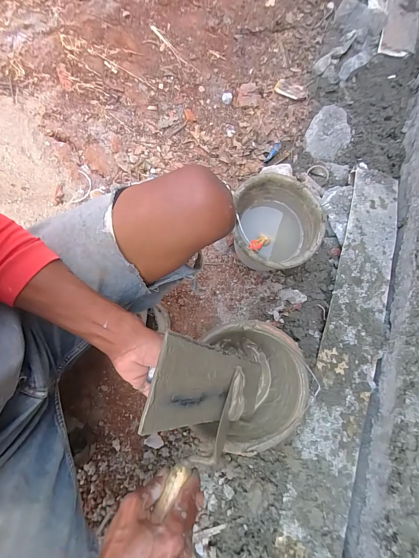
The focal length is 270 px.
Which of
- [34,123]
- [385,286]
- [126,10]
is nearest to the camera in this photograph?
[385,286]

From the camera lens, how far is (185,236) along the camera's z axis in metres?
0.351

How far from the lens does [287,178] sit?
0.727 m

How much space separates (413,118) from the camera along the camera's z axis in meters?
1.006

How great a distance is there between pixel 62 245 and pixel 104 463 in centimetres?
54.3

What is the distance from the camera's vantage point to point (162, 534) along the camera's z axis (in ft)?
1.033

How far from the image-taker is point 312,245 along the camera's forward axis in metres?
0.670

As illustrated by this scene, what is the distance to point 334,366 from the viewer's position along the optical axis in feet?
2.224

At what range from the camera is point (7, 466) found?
381 mm

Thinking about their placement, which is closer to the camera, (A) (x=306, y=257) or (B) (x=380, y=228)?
(A) (x=306, y=257)

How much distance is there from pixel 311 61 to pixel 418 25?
2.131ft

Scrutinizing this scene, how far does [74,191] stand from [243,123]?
2.148 ft

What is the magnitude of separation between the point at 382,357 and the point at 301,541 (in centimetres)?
44.2

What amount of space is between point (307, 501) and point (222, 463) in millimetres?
197

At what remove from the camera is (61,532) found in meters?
0.370

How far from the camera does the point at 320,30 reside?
1.224m

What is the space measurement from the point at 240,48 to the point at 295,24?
0.341 m

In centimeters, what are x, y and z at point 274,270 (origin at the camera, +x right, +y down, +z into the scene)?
(19.2, -2.5, 80.4)

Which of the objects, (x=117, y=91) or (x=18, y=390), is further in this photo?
(x=117, y=91)

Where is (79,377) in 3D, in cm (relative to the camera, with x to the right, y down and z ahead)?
(-30.8, 23.2, 63.9)

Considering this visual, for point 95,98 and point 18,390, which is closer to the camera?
point 18,390

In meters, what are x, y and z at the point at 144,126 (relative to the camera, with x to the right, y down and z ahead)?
(-0.220, -0.518, 0.915)

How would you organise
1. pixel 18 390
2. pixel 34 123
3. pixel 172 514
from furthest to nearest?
pixel 34 123 → pixel 18 390 → pixel 172 514
